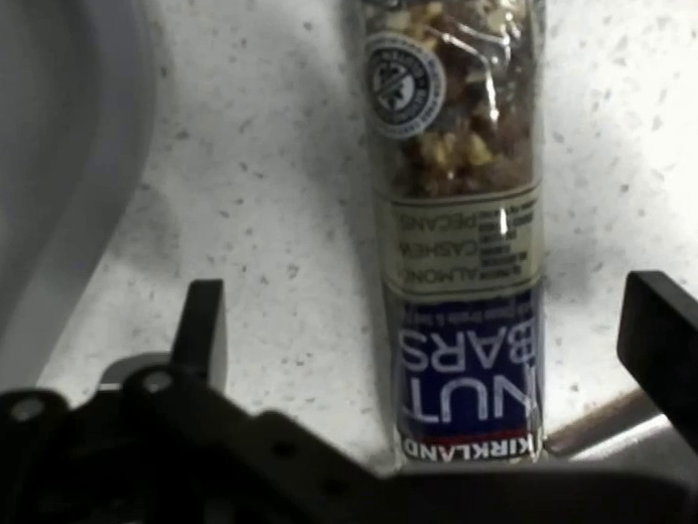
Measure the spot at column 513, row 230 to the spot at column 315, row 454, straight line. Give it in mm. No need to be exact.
The distance is about 79 mm.
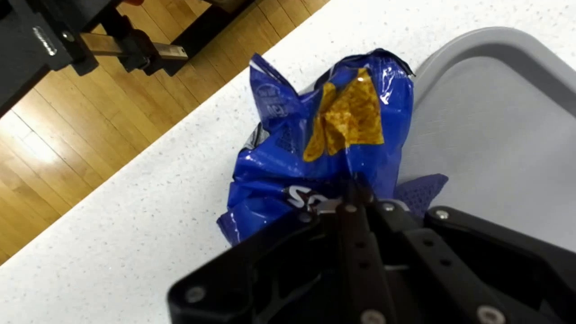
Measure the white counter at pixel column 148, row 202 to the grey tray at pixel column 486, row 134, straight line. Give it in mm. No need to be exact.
The distance is about 297 mm.
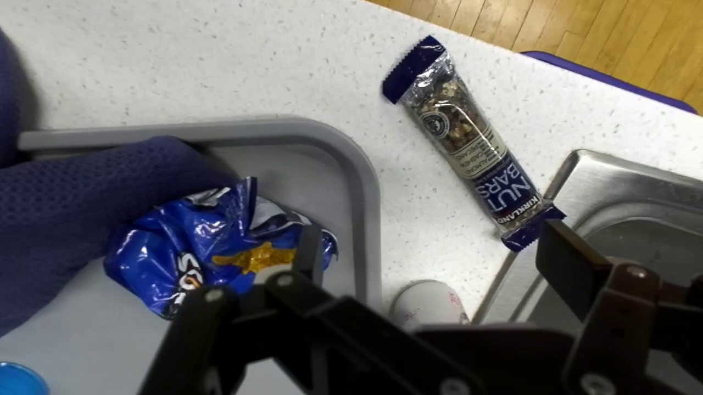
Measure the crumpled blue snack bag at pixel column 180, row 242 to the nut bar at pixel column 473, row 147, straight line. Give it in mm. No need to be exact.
The distance is about 193 mm.
